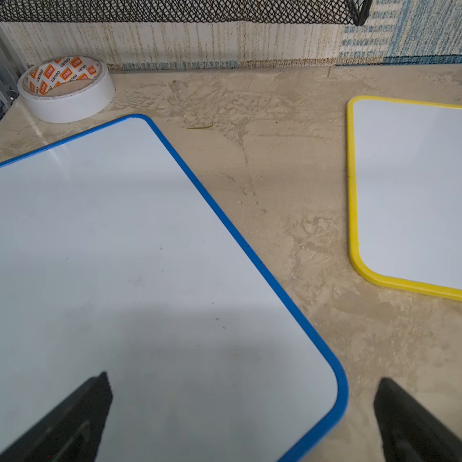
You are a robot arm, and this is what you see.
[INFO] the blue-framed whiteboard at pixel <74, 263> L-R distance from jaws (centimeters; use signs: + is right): -11.5
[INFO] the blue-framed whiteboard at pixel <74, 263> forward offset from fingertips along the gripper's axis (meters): 0.099
